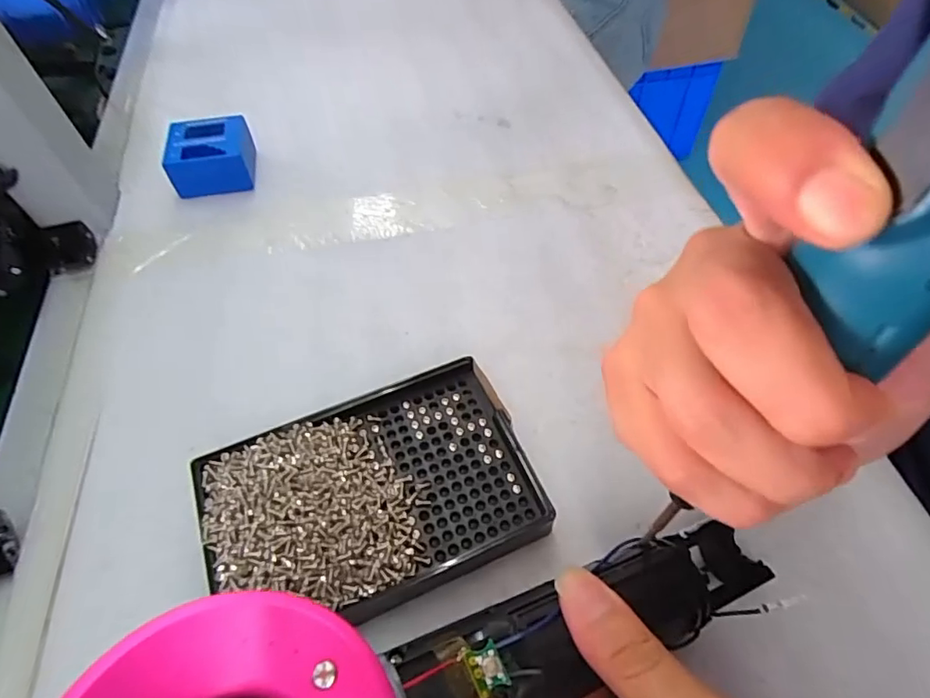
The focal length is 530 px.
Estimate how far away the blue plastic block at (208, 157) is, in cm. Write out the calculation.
Edge pixels: (162, 157), (256, 157)
True span ≈ 6.7 cm
Apparent span = 256 − 162 = 94 px
Distance from the camera = focal length × true span / apparent span = 530 × 6.7 / 94 = 37.8 cm
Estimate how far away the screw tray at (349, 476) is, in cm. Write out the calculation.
Edge pixels: (207, 584), (530, 462)
True span ≈ 15.4 cm
Apparent span = √((530 − 207)² + (584 − 462)²) = 345 px
Distance from the camera = focal length × true span / apparent span = 530 × 15.4 / 345 = 23.7 cm
